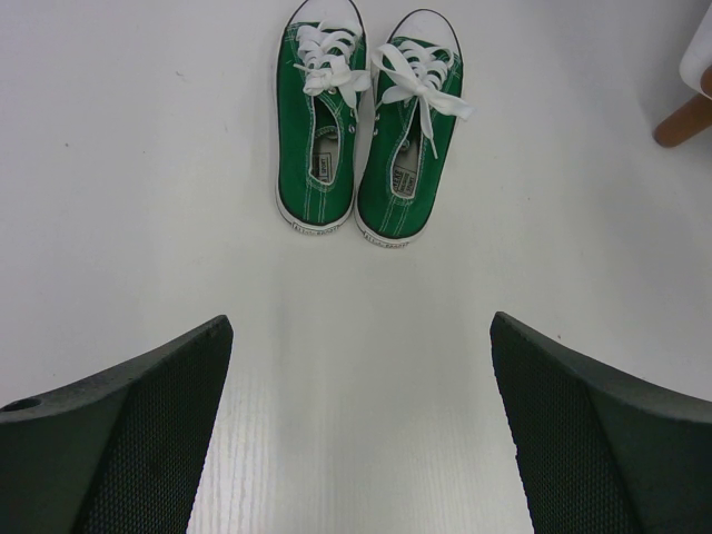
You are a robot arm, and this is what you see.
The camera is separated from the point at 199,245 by 14.4 in.
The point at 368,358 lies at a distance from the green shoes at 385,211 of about 4.7 in.
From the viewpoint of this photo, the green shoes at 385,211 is 13.3 in away.
